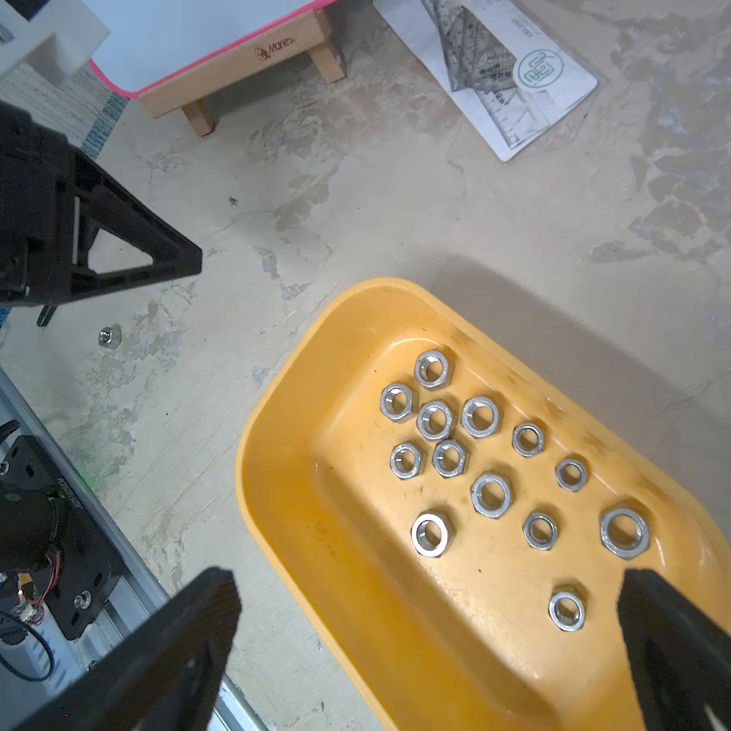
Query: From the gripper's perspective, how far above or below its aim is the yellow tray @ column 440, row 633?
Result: Around 15.9cm down, I think.
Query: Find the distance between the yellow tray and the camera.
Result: It's about 24.8cm away.
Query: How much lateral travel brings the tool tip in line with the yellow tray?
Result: That's 0.7cm right.
